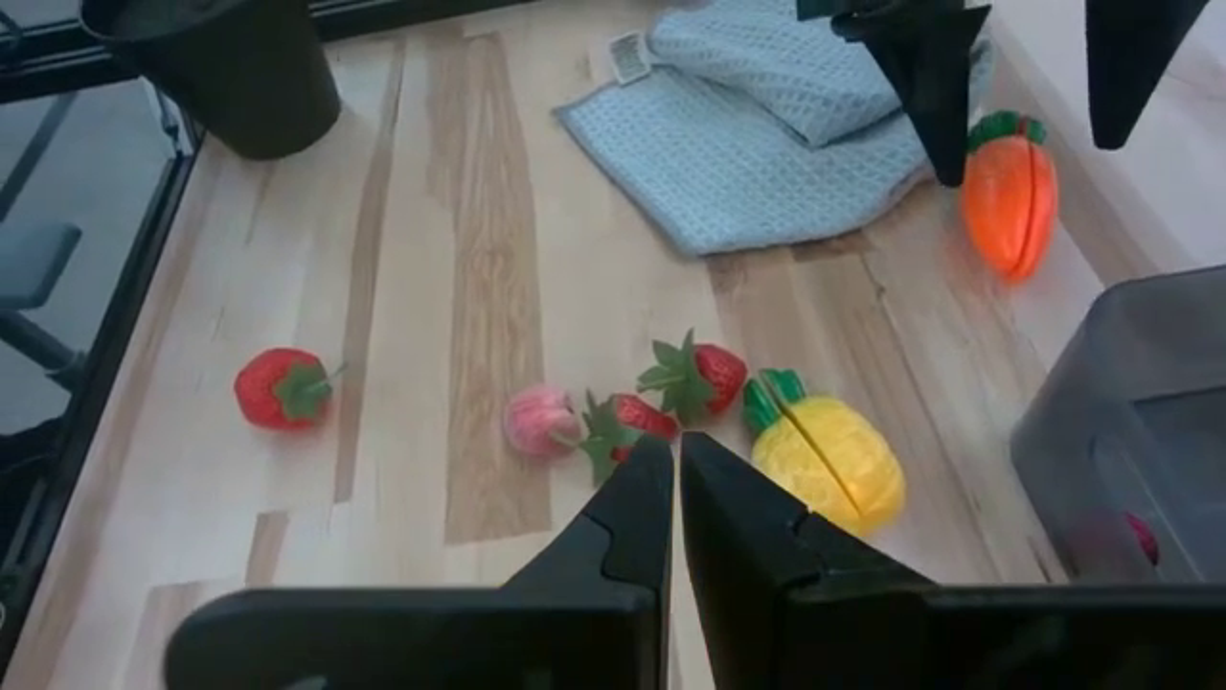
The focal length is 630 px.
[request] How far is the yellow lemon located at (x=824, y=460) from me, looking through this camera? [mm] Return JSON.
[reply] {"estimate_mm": 215}
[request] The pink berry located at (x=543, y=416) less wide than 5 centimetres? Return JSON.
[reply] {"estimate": true}
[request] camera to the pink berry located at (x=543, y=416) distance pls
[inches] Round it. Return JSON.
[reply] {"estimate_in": 10}
